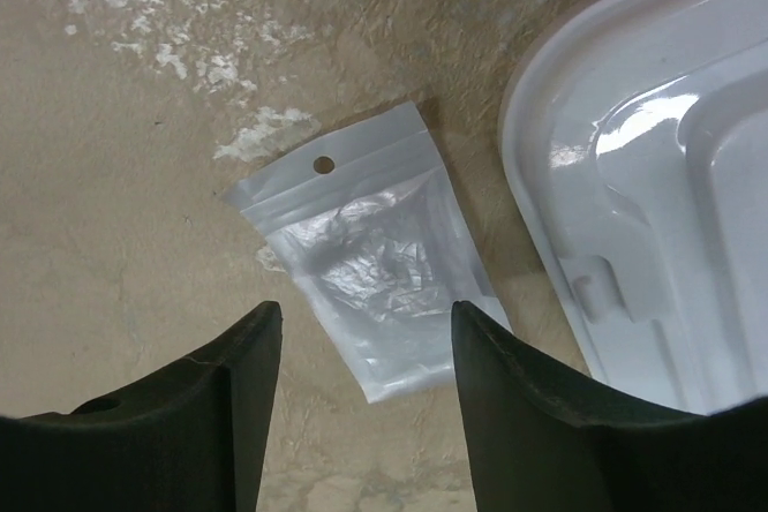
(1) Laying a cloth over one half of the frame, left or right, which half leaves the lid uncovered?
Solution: Left
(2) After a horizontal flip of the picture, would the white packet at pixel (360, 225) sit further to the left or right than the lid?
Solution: Right
